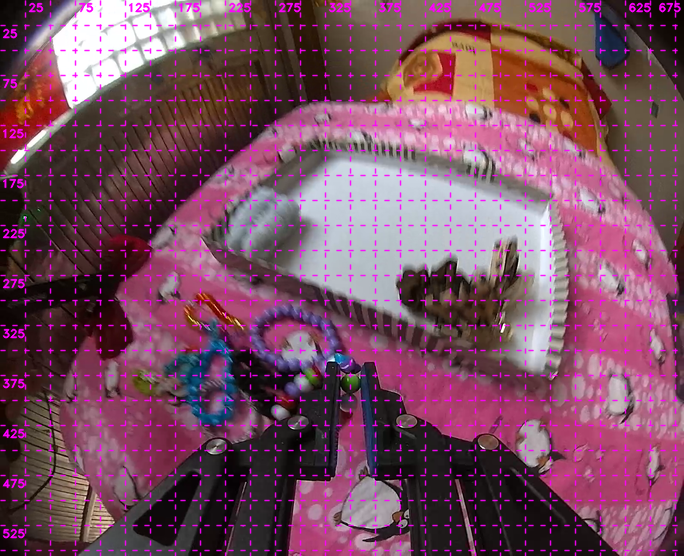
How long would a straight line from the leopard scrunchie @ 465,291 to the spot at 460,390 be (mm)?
80
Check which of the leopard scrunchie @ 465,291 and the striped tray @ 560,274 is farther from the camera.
striped tray
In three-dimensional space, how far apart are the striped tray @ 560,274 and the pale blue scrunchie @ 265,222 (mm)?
272
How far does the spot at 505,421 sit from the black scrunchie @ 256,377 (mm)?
182
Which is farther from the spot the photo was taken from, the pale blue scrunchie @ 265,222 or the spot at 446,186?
spot at 446,186
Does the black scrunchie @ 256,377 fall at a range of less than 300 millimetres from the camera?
Yes
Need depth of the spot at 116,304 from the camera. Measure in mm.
156
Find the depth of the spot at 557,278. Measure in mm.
170
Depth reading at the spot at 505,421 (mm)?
148
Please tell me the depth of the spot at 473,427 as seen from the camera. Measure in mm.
151
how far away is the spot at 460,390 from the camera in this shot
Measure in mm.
167
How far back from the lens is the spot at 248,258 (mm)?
211
